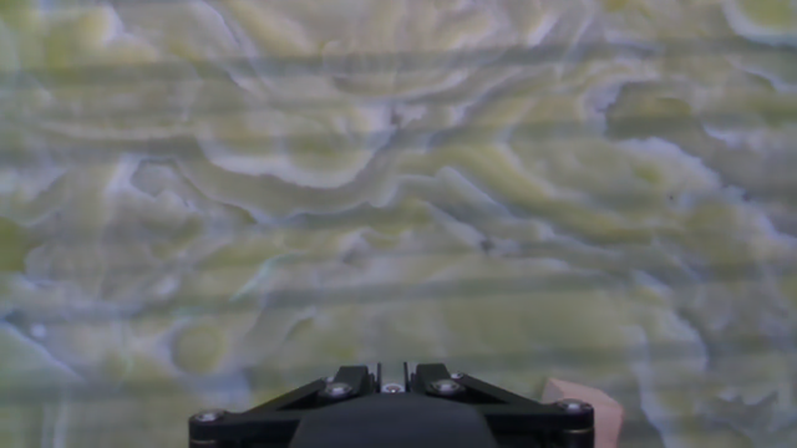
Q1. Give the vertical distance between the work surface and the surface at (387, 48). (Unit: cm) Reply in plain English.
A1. Its height is 0.0 centimeters.

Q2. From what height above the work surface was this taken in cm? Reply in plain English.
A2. It's 28.7 centimeters up.

